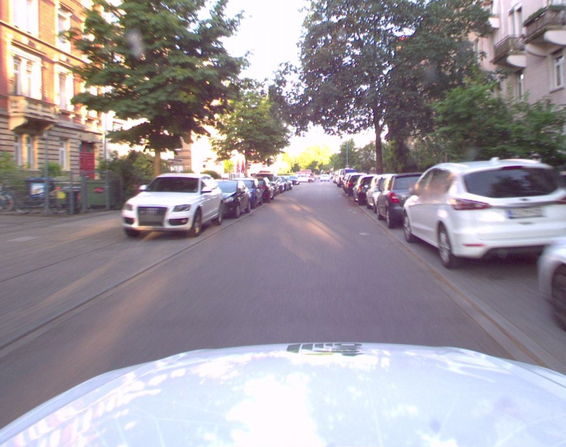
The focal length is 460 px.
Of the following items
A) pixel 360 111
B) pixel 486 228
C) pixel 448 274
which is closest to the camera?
pixel 486 228

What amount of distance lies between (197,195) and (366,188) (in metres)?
8.85

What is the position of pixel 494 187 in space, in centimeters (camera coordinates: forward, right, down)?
(634, 304, -51)

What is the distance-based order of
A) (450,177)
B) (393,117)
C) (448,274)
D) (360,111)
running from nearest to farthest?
(448,274)
(450,177)
(393,117)
(360,111)

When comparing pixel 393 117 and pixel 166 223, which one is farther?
pixel 393 117

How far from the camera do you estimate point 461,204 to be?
654 cm

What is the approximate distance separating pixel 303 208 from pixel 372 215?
16.6ft

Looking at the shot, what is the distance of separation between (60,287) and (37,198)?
42.8 ft

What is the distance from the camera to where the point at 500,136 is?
49.3 feet

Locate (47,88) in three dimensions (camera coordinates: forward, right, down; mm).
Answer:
(26448, -13174, -7606)

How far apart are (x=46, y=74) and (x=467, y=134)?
23290mm

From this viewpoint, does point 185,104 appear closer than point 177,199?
No

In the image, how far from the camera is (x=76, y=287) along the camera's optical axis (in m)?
7.15

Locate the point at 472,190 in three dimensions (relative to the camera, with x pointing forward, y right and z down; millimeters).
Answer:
(6403, 2742, -477)

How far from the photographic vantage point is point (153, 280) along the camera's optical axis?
7.35 metres

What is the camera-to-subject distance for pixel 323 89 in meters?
24.7

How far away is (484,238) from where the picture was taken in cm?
633

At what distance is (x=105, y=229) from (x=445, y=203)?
1062 centimetres

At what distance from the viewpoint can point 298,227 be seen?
1361 cm

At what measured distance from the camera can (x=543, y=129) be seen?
14.2 metres

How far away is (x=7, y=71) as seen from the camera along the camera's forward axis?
2316 centimetres

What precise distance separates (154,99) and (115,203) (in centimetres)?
900

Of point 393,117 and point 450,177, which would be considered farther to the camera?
point 393,117
